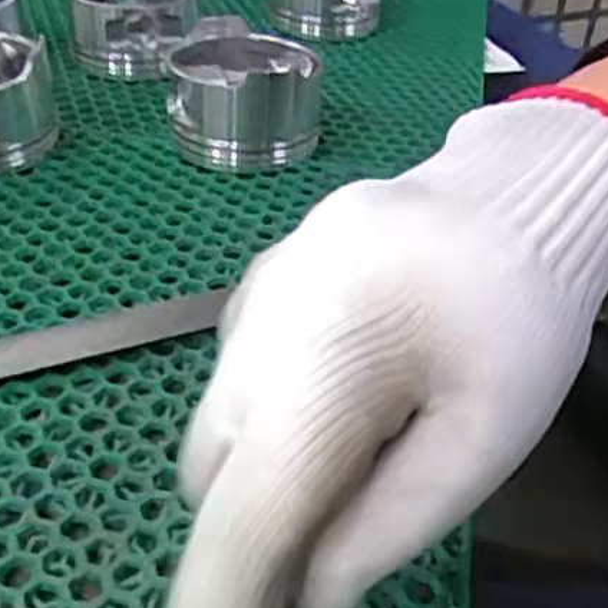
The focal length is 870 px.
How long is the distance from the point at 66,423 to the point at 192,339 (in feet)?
0.19

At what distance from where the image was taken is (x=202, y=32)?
0.44 meters

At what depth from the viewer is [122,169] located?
0.42 m

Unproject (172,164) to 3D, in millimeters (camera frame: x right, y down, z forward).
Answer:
(-65, -69, 431)

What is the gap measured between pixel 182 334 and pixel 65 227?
0.303 ft

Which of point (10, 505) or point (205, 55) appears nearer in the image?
point (10, 505)

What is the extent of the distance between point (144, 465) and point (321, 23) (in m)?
0.38

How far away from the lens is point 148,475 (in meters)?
0.28

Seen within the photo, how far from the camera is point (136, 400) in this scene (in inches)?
12.11

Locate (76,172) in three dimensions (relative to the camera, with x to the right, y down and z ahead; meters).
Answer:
(-0.110, -0.064, 0.422)

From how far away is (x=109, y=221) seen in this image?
0.39 meters

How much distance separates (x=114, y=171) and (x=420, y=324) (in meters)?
0.29

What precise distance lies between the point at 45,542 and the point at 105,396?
0.197ft

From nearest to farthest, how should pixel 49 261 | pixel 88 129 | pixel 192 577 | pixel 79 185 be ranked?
pixel 192 577 < pixel 49 261 < pixel 79 185 < pixel 88 129

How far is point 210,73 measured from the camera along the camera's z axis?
41.2cm

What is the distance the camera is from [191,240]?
1.253ft

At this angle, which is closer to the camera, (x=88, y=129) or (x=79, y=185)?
(x=79, y=185)

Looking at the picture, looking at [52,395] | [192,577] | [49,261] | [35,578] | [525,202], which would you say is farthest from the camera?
[49,261]

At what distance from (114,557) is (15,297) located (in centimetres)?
13.0

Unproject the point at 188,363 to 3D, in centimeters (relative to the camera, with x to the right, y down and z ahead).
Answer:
(-4.3, 2.2, 32.3)

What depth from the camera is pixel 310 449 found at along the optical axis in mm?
162

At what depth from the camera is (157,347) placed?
32.4cm

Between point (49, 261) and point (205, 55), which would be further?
point (205, 55)
